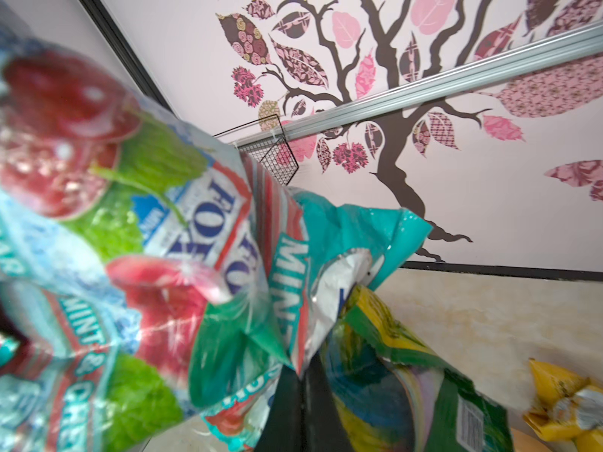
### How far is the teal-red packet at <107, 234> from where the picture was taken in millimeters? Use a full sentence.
The distance between the lens and the teal-red packet at <107, 234> is 58 mm.

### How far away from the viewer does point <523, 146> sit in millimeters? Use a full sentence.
The z-distance from the camera to point <523, 146> is 444 mm.

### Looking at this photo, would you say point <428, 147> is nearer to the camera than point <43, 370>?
No

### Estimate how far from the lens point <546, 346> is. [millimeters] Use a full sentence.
Looking through the camera, point <546, 346> is about 452 mm away.

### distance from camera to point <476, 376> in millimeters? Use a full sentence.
From where the picture was taken, point <476, 376> is about 463 mm away.

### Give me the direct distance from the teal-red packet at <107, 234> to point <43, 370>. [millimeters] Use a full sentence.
Measured point to point, the teal-red packet at <107, 234> and point <43, 370> are 41 mm apart.

